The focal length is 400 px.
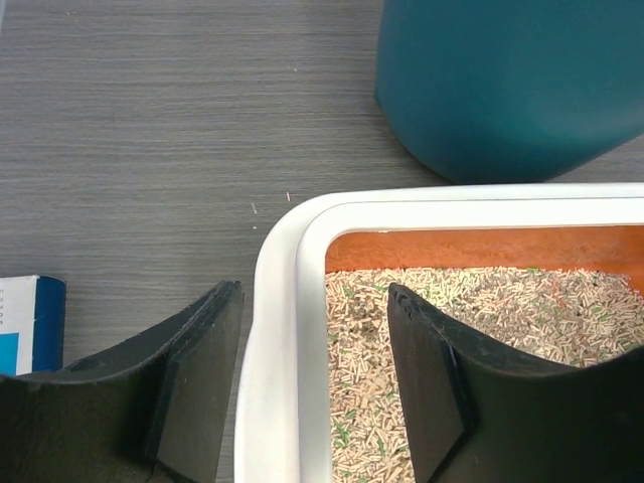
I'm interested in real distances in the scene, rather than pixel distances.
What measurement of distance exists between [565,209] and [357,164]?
20.2cm

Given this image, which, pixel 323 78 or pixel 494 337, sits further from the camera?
pixel 323 78

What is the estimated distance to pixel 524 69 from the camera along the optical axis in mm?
191

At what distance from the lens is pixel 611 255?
0.951ft

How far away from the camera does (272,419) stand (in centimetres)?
19.0

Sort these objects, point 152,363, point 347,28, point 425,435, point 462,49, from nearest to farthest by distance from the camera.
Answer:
point 152,363, point 425,435, point 462,49, point 347,28

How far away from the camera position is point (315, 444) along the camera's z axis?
0.496 ft

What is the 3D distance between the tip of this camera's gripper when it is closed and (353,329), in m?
0.16

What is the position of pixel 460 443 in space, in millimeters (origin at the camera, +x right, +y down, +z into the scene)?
(26, 38, 75)

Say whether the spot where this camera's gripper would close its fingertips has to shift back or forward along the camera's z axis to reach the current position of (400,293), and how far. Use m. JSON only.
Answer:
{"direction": "back", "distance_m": 0.021}

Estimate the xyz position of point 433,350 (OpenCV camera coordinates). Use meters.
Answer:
(0.026, 0.025, 0.092)

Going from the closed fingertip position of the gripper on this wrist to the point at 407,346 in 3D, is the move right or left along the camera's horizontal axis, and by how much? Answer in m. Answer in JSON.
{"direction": "right", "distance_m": 0.028}

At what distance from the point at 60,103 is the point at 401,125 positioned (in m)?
0.31

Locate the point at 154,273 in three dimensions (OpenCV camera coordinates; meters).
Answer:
(-0.139, 0.024, 0.325)

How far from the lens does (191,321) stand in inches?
3.98

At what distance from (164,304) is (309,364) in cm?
20.3

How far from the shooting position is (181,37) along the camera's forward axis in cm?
37.9

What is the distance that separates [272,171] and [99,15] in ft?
0.78

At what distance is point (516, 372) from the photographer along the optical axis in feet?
0.21

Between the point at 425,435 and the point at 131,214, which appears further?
the point at 131,214

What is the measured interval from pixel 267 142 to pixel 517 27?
0.750 ft

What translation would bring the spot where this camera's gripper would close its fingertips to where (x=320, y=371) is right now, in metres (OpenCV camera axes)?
(0.002, 0.033, 0.008)

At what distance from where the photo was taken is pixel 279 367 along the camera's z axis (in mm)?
193

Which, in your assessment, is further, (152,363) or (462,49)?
(462,49)

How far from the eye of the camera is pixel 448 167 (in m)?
0.31

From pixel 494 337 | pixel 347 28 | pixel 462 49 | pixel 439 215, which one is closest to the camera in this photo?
pixel 439 215

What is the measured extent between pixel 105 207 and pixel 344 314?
0.730 ft
